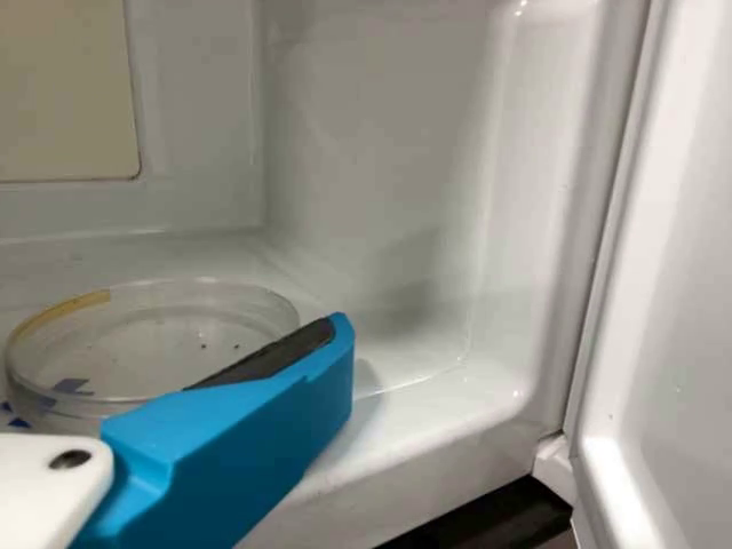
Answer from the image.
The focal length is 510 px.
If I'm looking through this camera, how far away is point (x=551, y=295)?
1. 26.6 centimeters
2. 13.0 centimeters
2
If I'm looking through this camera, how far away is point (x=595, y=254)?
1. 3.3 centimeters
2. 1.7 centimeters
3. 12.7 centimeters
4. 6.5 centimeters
3
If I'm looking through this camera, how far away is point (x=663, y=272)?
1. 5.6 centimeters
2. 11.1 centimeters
2
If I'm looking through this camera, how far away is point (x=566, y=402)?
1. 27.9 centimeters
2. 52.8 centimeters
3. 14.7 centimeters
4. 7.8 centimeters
3
